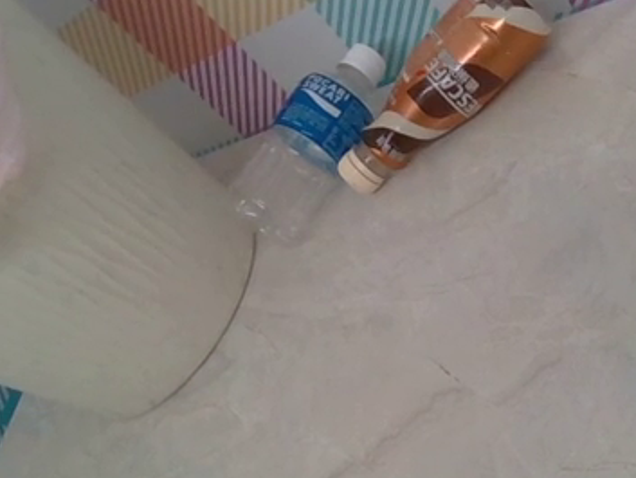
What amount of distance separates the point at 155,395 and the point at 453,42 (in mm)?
334

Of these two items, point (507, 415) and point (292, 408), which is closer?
point (507, 415)

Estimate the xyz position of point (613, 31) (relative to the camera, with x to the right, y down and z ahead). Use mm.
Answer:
(184, -129, 438)

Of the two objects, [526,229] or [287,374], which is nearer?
[526,229]

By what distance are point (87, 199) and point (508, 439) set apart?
0.296 metres

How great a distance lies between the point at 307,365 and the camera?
46.3cm

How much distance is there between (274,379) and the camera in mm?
477

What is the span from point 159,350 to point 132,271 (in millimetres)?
67

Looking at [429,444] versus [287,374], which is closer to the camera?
[429,444]

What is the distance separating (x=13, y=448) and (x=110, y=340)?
264mm

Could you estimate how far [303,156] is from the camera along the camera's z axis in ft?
1.757

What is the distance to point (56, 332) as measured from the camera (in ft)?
1.579

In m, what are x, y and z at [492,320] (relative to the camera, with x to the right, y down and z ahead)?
(0.096, 0.044, 0.379)

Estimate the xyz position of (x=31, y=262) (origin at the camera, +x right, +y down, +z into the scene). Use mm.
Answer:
(-172, 15, 446)

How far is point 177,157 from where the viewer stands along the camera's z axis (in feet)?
1.801

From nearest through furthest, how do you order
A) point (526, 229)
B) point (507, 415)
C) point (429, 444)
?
point (507, 415), point (429, 444), point (526, 229)

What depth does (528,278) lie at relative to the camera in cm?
37.8

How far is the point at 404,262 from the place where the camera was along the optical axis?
0.454 meters

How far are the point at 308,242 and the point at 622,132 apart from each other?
238 millimetres

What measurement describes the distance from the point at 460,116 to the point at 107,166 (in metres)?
0.231

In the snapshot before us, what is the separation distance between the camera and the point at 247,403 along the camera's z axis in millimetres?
483

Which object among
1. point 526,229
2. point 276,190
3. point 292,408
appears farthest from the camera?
point 276,190

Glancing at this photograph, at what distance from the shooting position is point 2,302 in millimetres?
452
